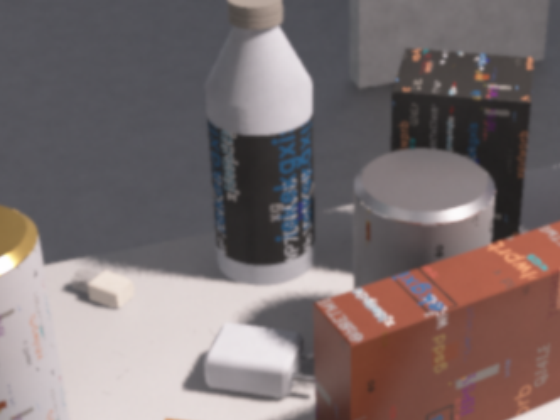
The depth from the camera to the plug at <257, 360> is 58 cm.
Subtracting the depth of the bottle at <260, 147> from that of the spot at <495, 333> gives -10 cm.
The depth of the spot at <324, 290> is 67 cm.
